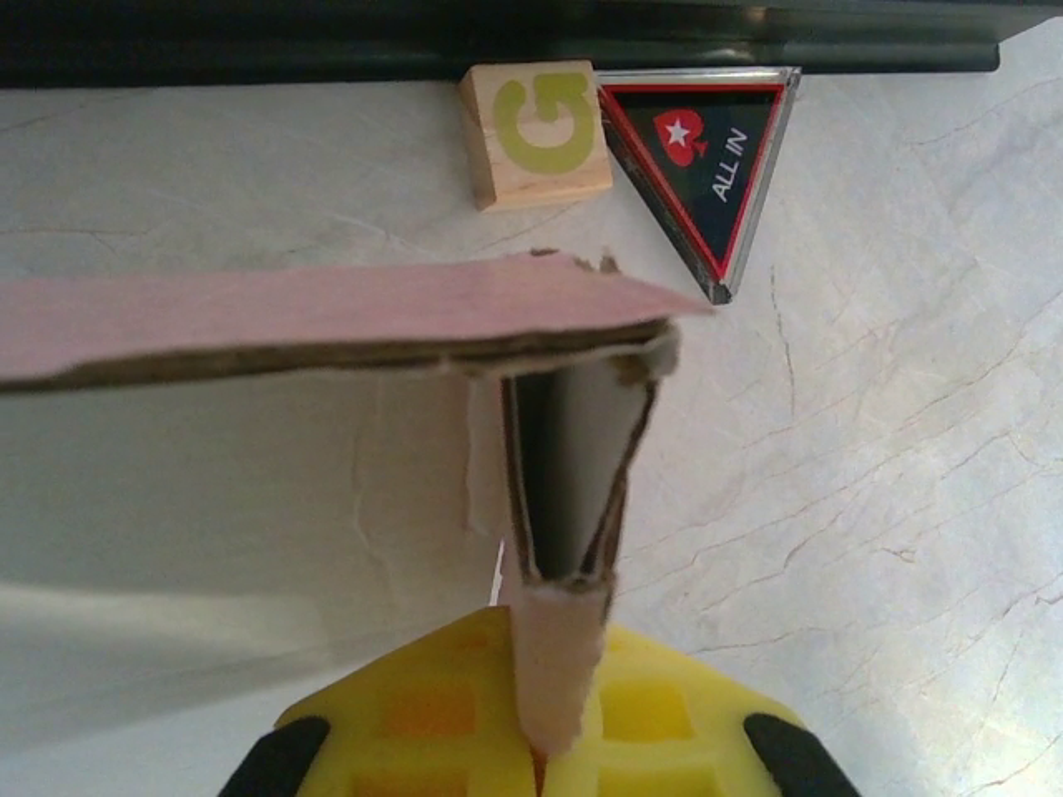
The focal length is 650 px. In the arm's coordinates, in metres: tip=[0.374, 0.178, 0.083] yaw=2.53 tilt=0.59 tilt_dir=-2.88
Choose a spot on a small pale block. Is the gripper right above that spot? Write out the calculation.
Small pale block: pixel (533, 115)
Where the gripper would land: (435, 558)
Error right in the image ≈ 0.022 m
Error up in the image ≈ 0.098 m
Image right, in the arm's axes = (cos(yaw), sin(yaw)) = (cos(2.53), sin(2.53)) = (-0.819, 0.574)
Image up, in the arm's axes = (-sin(yaw), cos(yaw)) = (-0.574, -0.819)
Move = error right × image right + error up × image up = 0.022 × (-0.819, 0.574) + 0.098 × (-0.574, -0.819) = (-0.074, -0.068) m
Target = tip + move = (0.374, 0.178) + (-0.074, -0.068) = (0.300, 0.110) m
Distance to move = √((-0.074)² + (-0.068)²) = 0.100 m
Lined up (within 0.02 m)? 0.100 ≥ 0.02, so no
